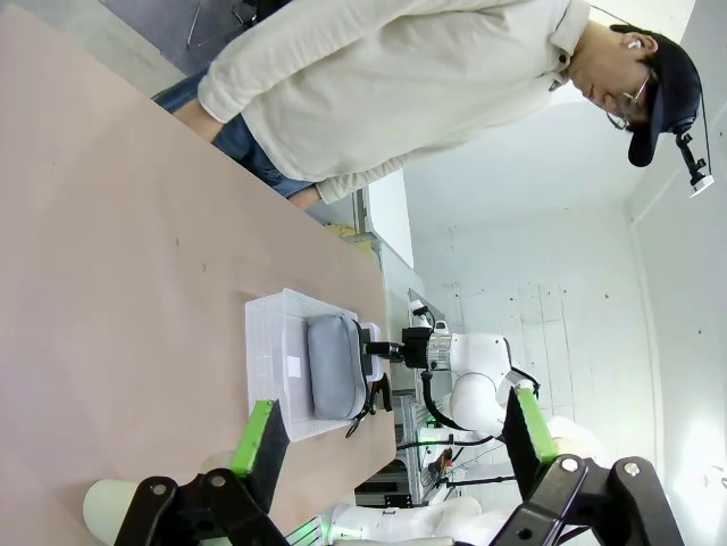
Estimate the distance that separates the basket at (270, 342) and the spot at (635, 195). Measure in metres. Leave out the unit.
3.510
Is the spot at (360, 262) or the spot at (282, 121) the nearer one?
spot at (282, 121)
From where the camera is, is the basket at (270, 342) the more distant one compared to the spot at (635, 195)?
Nope
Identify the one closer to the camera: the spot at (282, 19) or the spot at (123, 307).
spot at (123, 307)
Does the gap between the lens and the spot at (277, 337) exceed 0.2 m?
Yep
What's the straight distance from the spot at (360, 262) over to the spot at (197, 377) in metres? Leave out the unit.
0.692
